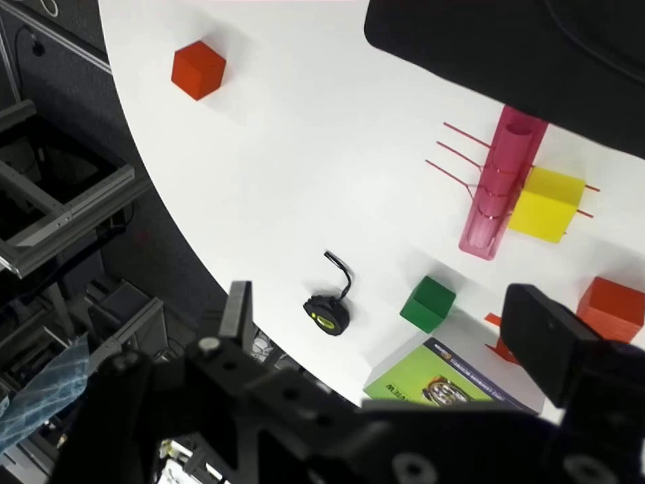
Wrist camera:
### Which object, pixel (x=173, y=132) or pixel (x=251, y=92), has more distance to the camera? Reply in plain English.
Probably pixel (x=173, y=132).

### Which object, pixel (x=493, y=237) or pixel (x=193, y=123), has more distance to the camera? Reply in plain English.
Probably pixel (x=193, y=123).

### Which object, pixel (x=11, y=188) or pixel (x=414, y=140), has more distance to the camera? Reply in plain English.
Probably pixel (x=11, y=188).

